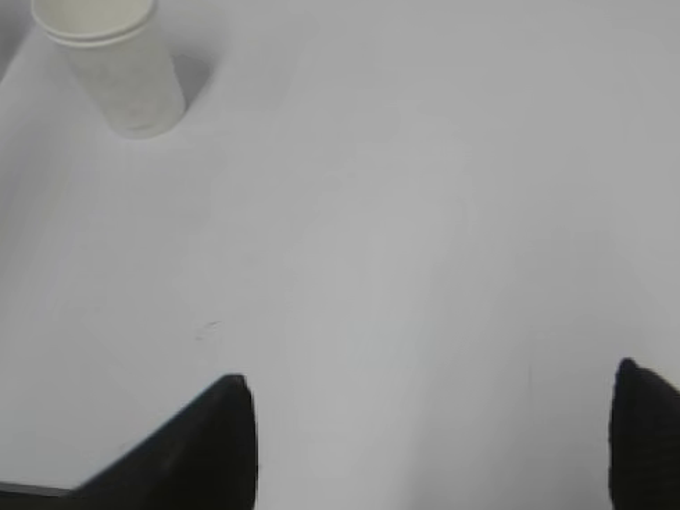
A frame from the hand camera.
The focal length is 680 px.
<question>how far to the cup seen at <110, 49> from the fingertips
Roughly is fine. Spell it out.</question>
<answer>Thirty-seven centimetres.</answer>
